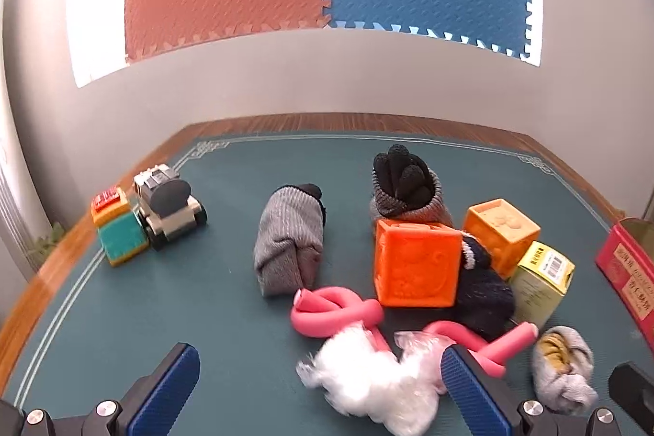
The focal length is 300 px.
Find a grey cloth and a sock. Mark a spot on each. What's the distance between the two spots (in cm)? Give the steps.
Grey cloth: at (290, 237), depth ~ 21.2 cm
Sock: at (407, 189), depth ~ 21.0 cm
Offset across the image ~ 9.4 cm
Depth offset = 21.2 - 21.0 = 0.2 cm
Straight-line distance = sqrt(offset across the image**2 + depth offset**2) = sqrt(9.4**2 + 0.2**2) = 9.4 cm
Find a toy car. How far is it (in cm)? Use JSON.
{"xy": [167, 209], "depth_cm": 26.2}
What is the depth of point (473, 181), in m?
0.385
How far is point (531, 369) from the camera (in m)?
0.167
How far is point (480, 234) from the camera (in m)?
0.226
